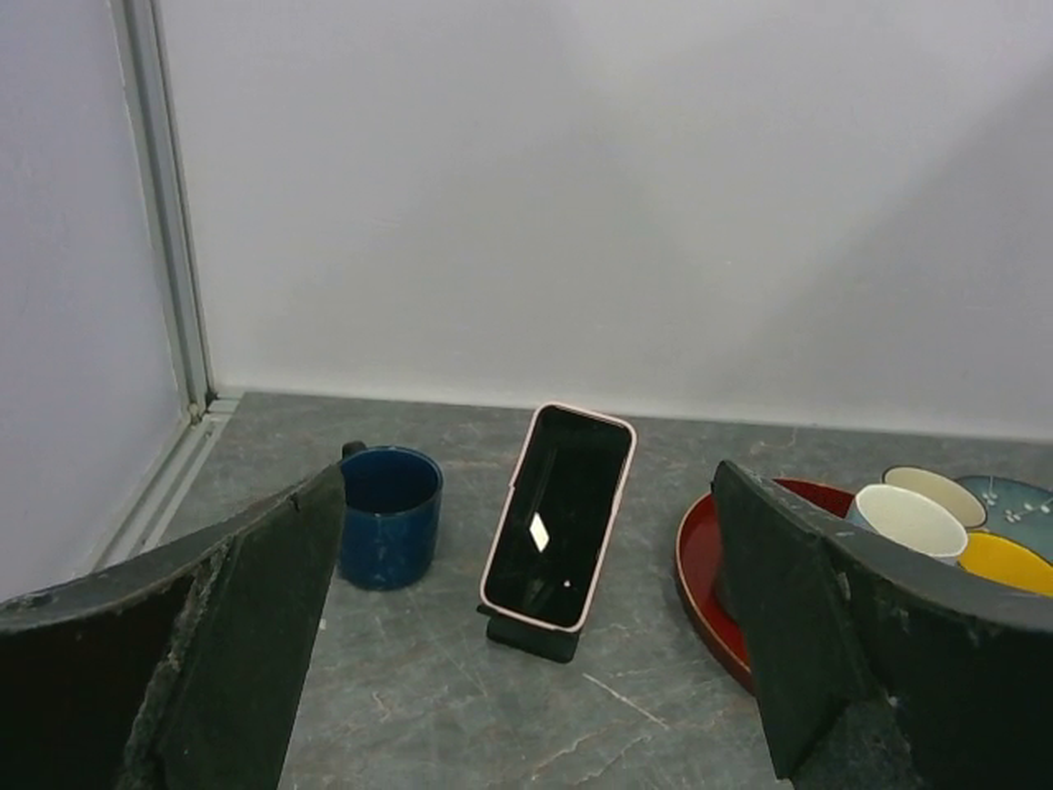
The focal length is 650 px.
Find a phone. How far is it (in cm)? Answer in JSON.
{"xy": [571, 469], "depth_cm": 45.2}
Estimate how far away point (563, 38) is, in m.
0.62
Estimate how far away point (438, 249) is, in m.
0.71
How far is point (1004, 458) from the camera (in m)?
0.83
